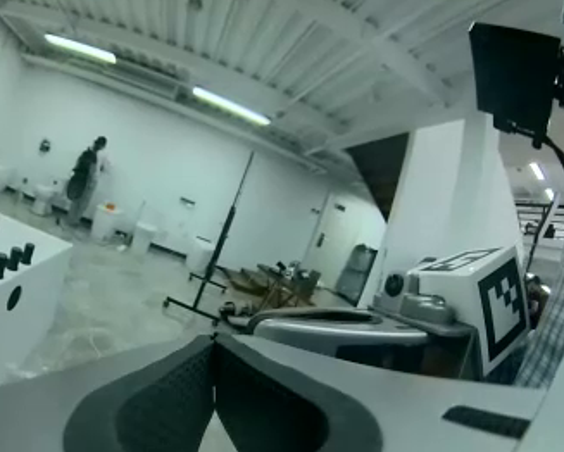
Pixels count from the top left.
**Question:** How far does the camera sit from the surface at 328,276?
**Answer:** The range from the camera to the surface at 328,276 is 6.22 m.

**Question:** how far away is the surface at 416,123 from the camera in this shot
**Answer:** From where the picture was taken, the surface at 416,123 is about 2.74 m away.

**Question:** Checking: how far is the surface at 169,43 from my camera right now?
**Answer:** In this image, the depth of the surface at 169,43 is roughly 2.75 m.

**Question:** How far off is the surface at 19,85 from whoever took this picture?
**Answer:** The range from the camera to the surface at 19,85 is 2.87 m.

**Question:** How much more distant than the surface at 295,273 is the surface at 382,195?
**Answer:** Subtracting the depth of the surface at 295,273 from that of the surface at 382,195 gives 2.14 m.

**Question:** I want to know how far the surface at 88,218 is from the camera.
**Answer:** Looking through the camera, the surface at 88,218 is about 3.90 m away.

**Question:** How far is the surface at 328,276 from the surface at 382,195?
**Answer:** The segment joining the surface at 328,276 and the surface at 382,195 has a length of 2.48 m.

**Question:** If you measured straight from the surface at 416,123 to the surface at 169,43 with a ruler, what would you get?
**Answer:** The segment joining the surface at 416,123 and the surface at 169,43 has a length of 3.17 m.

